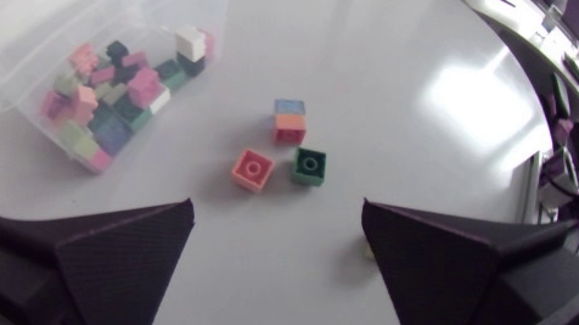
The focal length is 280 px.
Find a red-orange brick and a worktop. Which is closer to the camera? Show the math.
Red-orange brick: pixel (252, 168), depth ≈ 27.1 cm
Worktop: pixel (422, 84), depth ≈ 39.8 cm
Comparison: 27.1 < 39.8
Closer: red-orange brick
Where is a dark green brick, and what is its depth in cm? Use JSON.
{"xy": [309, 164], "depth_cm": 28.1}
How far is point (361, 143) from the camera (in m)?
0.322
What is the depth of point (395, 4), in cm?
54.0
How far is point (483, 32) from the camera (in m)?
0.580
